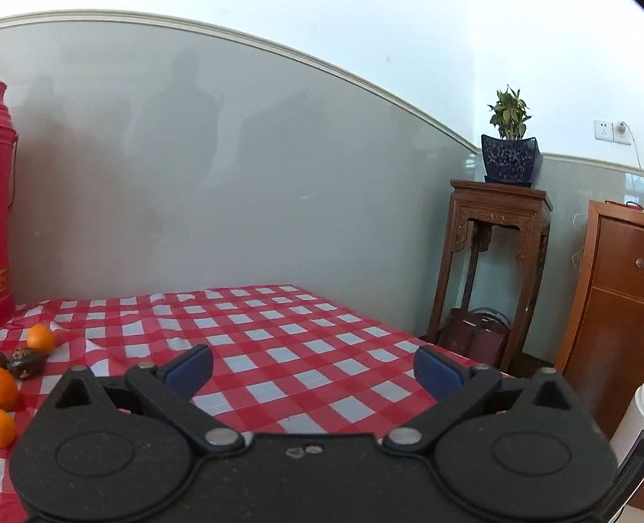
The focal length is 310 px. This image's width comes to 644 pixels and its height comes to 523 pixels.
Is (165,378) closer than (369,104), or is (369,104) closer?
(165,378)

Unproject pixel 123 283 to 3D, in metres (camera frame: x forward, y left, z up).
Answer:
(0.485, 0.364, -0.037)

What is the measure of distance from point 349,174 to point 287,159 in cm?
18.7

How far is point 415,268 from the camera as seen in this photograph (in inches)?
40.88

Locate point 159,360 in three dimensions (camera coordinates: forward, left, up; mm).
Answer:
(299, 181, -109)

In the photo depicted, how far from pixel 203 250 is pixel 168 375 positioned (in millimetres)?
524

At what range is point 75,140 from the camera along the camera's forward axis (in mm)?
380

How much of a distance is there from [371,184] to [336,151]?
0.491 feet

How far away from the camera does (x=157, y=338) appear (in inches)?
13.70

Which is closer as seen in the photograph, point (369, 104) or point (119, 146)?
point (119, 146)

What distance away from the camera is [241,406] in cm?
25.2

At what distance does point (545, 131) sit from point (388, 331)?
1163 millimetres

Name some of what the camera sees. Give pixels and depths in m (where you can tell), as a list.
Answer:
- grey-green wall [239,179]: 0.601 m
- carved wooden stand [499,196]: 0.790 m
- potted plant [509,150]: 0.796 m
- wooden cabinet [613,304]

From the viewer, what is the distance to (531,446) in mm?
44

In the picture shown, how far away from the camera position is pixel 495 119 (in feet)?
2.89

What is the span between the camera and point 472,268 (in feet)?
3.71

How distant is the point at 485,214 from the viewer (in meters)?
0.83

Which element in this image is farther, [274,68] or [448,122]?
[448,122]
